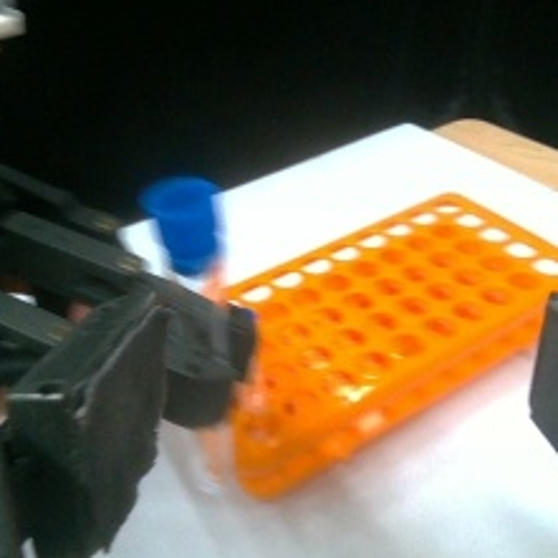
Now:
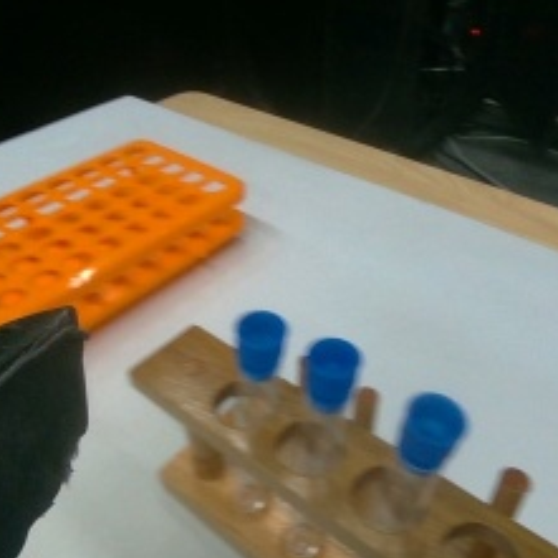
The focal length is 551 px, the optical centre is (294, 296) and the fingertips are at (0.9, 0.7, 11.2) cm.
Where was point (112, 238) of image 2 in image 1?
[439, 321]
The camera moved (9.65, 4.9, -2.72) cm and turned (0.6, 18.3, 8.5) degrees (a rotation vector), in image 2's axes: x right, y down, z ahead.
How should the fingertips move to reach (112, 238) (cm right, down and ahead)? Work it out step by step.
Same point in image 1: (439, 321)
Lens distortion: small
Corrected for the turn = (439, 321) rotated by (-0.6, -18.3, -8.5) degrees = (263, 318)
Disparity in x = 263 - 112 = 151 px
Pixels from centre = 263 - 294 = -31 px
Depth = (focal length * move right - pixels from centre * move ahead) / disparity = (551 * 9.65 - (-31) * (-2.72)) / 151 = (5317.15 - 84.32) / 151 = 5232.83 / 151 = 34.7 cm
Right of the camera = (x - centre x) * depth / focal length = (112 - 294) * 34.7 / 551 = -11.5 cm
Down from the camera = (y - centre y) * depth / focal length = (238 - 296) * 34.7 / 551 = -3.7 cm
From the fingertips = (right, down, depth) - fingertips = (-11.5, -3.7, 34.7) - (0.9, 0.7, 11.2) = (-12.4, -4.4, 23.5) cm
Would closing now pinch that exact spot? no
